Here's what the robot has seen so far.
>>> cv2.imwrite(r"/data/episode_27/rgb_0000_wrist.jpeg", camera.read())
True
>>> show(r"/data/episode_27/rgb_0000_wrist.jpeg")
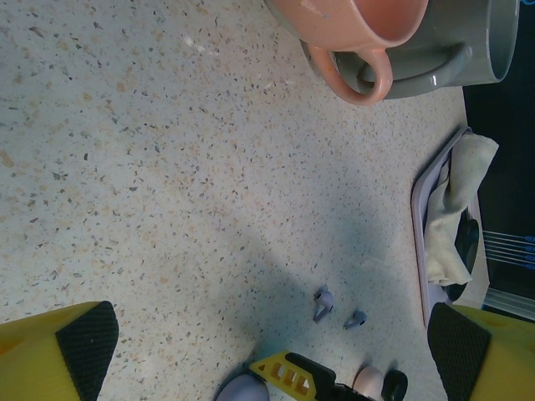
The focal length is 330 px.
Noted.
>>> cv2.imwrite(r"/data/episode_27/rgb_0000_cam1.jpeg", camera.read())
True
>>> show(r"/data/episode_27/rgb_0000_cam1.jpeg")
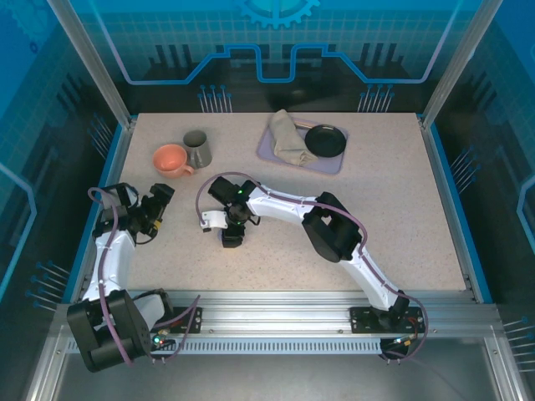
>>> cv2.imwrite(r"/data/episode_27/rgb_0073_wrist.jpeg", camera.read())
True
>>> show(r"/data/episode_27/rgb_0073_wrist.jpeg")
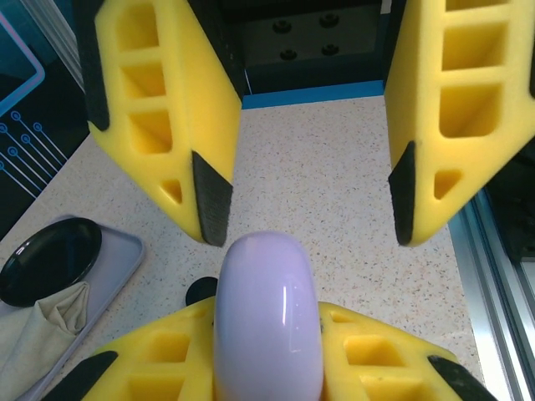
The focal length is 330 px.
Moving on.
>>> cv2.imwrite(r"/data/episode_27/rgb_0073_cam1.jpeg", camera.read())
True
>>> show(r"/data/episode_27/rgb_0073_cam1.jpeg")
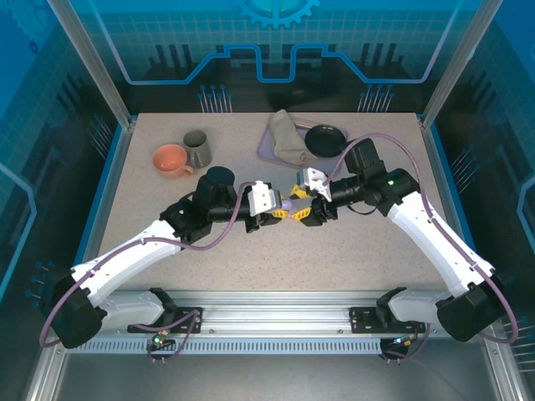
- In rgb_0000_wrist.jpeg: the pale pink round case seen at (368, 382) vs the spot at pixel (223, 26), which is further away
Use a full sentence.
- In terms of distance to the camera, between the pale pink round case seen at (368, 382) and the spot at pixel (223, 26) the larger belongs to the pale pink round case seen at (368, 382).
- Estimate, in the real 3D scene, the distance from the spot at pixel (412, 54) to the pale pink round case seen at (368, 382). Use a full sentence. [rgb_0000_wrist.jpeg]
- The actual distance between the spot at pixel (412, 54) and the pale pink round case seen at (368, 382) is close to 357 millimetres.
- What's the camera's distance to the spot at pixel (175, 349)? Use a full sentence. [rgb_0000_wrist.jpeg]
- The z-distance from the camera to the spot at pixel (175, 349) is 210 millimetres.
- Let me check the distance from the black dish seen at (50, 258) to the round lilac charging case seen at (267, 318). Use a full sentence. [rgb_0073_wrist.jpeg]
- Measured in 3D, the distance from the black dish seen at (50, 258) to the round lilac charging case seen at (267, 318) is 537 millimetres.
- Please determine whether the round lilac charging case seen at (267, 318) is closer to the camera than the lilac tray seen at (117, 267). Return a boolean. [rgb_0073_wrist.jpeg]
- True
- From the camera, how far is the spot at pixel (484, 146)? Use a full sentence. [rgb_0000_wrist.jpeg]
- The z-distance from the camera to the spot at pixel (484, 146) is 489 millimetres.
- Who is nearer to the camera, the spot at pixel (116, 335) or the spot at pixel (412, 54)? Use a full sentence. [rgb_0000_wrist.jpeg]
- Of the spot at pixel (116, 335) and the spot at pixel (412, 54), nearest the camera position is the spot at pixel (116, 335).
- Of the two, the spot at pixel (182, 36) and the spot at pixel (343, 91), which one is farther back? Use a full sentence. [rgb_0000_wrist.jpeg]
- Checking the spot at pixel (182, 36) against the spot at pixel (343, 91), the farther from the camera turns out to be the spot at pixel (343, 91).
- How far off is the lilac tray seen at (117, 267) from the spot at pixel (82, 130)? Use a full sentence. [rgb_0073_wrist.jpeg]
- Taking depth into account, the spot at pixel (82, 130) and the lilac tray seen at (117, 267) are 430 millimetres apart.
